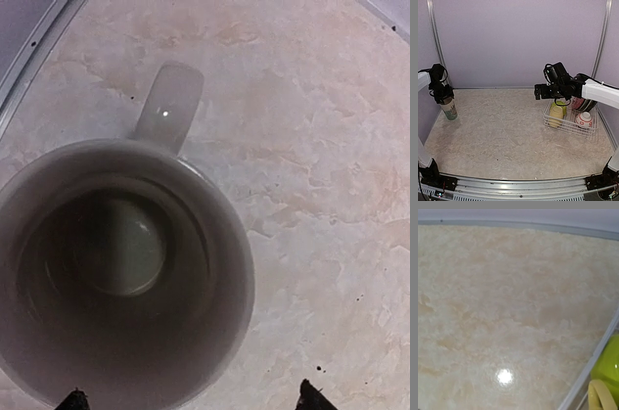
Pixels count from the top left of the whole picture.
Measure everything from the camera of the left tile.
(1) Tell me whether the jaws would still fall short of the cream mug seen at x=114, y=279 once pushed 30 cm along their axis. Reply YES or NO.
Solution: NO.
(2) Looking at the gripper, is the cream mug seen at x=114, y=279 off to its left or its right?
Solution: Left.
